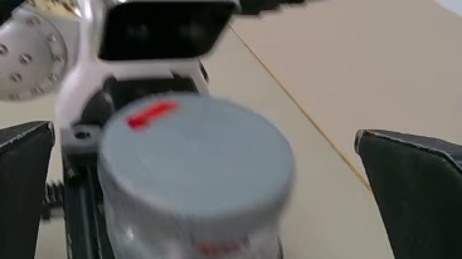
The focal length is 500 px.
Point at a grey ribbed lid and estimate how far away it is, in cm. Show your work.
Location: (197, 167)
Edges: (99, 150), (291, 184)
Apparent span = sqrt((291 - 99)^2 + (184 - 150)^2) = 195 px
Actual span: about 4.5 cm
Depth = focal length * actual span / apparent span = 500 * 4.5 / 195 = 11.5 cm
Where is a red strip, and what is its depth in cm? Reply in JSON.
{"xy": [141, 121], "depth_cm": 13.0}
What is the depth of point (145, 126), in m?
0.127
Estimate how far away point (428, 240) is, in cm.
7.9
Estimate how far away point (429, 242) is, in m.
0.079
